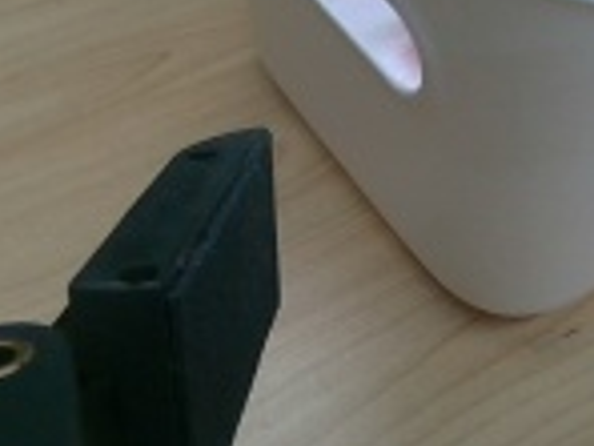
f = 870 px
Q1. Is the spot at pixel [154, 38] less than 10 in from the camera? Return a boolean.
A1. false

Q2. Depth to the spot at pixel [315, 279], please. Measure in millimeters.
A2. 292 mm

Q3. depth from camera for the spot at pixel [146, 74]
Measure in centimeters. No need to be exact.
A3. 34 cm

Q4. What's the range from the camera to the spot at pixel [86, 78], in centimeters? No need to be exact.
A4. 34 cm

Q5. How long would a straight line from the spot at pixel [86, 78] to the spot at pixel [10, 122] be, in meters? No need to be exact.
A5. 0.03 m

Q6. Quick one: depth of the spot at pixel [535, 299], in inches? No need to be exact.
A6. 10 in

